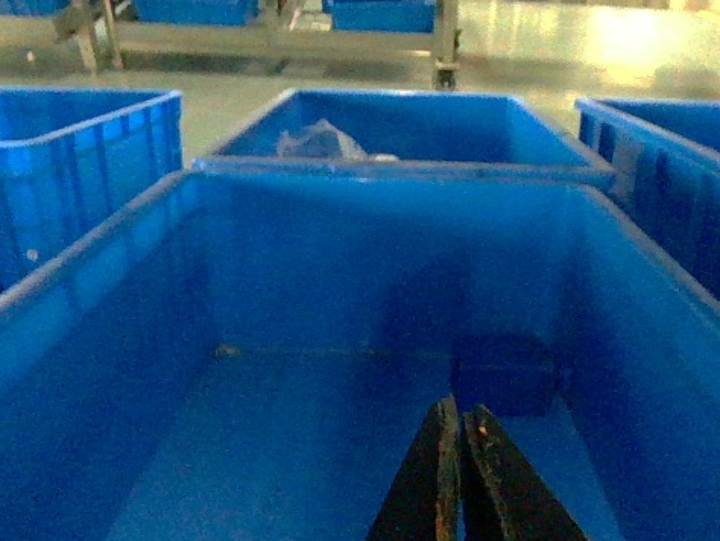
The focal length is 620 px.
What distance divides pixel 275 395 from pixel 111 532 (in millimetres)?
152

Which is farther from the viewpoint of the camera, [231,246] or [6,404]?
[231,246]

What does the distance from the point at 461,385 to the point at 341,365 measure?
0.369 feet

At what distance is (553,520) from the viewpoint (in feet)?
0.23

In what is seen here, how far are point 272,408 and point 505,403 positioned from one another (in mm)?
174

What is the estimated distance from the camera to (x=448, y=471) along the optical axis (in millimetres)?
78

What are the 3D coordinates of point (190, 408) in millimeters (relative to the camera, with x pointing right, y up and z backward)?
(-126, -104, -465)

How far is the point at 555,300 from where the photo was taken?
0.48m

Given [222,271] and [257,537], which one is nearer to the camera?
[257,537]

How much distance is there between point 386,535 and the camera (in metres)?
0.07

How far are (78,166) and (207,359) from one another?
0.934 ft

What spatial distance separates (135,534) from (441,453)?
338 millimetres

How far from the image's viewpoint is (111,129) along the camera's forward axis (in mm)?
732

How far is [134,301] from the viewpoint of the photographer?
1.260 feet

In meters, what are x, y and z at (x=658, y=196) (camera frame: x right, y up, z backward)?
(0.319, 0.079, -0.631)

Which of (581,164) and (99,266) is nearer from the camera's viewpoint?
(99,266)

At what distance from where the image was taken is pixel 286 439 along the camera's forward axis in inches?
17.09

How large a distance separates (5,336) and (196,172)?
9.66 inches

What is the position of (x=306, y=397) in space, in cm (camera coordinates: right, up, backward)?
(-4.1, -9.9, -47.5)

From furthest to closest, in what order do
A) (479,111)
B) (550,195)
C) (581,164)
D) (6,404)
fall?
(479,111) → (581,164) → (550,195) → (6,404)

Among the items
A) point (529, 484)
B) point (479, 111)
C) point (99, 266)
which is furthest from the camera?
point (479, 111)

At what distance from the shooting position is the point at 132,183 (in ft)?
2.60

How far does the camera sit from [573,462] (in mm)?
399
